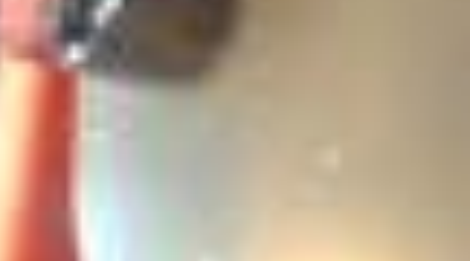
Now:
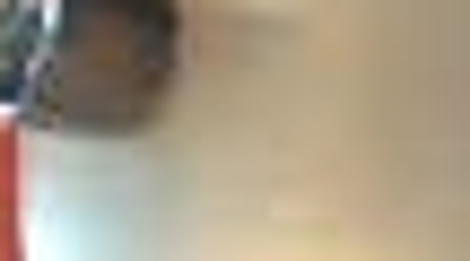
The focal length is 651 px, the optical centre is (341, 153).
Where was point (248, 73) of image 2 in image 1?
[307, 33]
